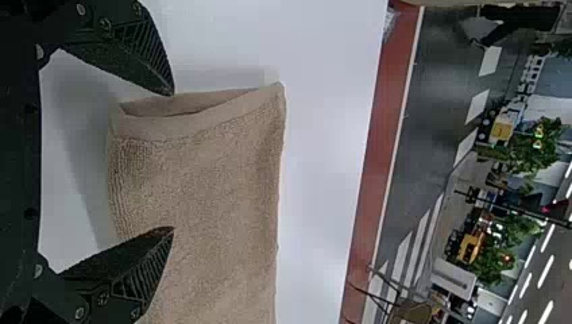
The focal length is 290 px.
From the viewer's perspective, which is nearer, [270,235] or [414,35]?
[270,235]

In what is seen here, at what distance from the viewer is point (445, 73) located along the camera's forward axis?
3752 millimetres

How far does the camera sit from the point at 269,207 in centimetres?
30.6

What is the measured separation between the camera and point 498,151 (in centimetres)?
748.3

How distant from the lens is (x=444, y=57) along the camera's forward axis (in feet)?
11.527

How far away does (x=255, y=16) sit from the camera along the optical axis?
0.251 metres

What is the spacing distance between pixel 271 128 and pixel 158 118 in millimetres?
107

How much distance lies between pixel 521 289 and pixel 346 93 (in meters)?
11.491

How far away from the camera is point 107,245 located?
207mm

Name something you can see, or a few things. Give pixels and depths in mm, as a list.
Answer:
- towel (209,176): 245 mm

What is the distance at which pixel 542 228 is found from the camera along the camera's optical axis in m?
9.103

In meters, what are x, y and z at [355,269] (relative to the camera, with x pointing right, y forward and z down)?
(0.756, 3.176, 1.182)

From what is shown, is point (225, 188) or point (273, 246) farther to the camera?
point (273, 246)

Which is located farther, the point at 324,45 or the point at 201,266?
the point at 324,45

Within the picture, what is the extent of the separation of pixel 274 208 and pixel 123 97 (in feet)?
0.590

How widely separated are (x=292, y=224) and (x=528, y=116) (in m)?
13.388

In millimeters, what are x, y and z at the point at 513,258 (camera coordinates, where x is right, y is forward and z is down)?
(7214, 9181, 3101)

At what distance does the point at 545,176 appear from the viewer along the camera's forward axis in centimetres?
989.4
